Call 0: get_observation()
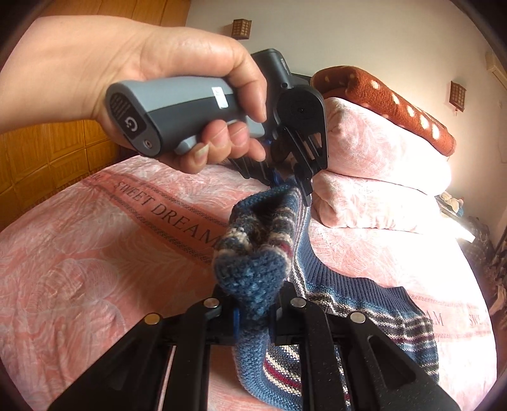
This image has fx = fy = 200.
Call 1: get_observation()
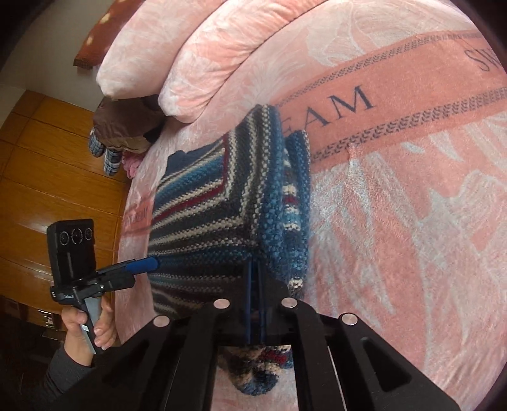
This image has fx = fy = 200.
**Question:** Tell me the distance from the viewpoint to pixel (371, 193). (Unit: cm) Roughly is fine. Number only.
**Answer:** 13

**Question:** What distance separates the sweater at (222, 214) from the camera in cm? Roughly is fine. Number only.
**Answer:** 16

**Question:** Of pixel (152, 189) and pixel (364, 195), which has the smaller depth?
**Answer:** pixel (364, 195)

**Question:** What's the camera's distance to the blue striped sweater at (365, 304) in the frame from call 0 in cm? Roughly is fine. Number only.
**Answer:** 28

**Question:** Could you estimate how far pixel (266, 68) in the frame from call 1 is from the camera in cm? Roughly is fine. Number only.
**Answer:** 30

